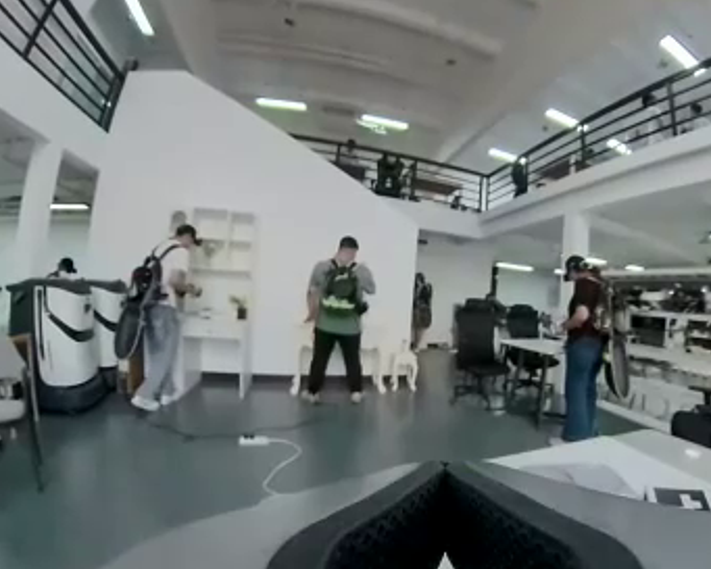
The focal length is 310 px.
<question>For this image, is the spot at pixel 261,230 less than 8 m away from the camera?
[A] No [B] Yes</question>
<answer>[B] Yes</answer>
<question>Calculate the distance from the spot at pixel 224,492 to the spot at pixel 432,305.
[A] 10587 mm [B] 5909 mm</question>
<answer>[B] 5909 mm</answer>
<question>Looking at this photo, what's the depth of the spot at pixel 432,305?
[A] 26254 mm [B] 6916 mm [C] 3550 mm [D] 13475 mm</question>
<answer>[B] 6916 mm</answer>
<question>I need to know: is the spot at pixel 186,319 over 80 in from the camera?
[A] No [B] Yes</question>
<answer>[B] Yes</answer>
